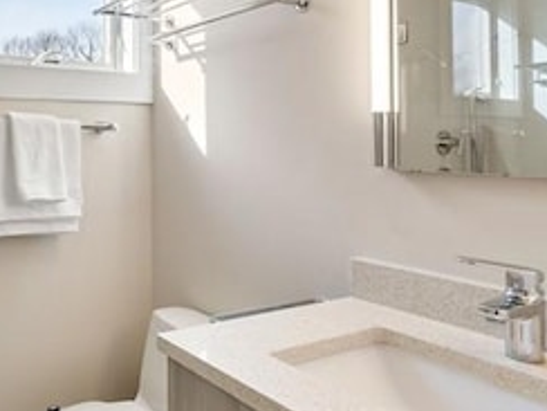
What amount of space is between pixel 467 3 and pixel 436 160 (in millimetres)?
311

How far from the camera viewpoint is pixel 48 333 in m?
1.79

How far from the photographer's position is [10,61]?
1.63 meters

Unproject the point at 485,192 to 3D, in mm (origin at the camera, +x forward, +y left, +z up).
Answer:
(1250, -369, 35)

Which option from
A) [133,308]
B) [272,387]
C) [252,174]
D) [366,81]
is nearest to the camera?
[272,387]

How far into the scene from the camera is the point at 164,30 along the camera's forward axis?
191cm

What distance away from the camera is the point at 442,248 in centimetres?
131

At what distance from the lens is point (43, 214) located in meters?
1.65

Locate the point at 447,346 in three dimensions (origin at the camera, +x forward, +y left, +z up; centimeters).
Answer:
(117, -28, -24)

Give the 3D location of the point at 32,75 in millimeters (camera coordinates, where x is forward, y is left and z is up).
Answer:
(1668, 778, 423)

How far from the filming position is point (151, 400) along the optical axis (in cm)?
170

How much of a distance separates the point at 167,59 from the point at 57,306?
937 millimetres

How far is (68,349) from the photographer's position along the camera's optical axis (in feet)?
6.08

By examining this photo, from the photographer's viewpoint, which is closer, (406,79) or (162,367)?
(406,79)

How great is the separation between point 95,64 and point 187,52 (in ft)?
1.13

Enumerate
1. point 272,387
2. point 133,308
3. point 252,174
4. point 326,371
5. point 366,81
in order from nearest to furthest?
point 272,387 → point 326,371 → point 366,81 → point 252,174 → point 133,308

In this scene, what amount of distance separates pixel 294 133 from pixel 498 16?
20.7 inches

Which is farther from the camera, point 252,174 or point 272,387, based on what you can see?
point 252,174

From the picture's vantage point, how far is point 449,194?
4.25 ft

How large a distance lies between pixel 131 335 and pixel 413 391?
114 cm

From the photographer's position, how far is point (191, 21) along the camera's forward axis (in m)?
1.81

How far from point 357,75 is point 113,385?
4.42ft
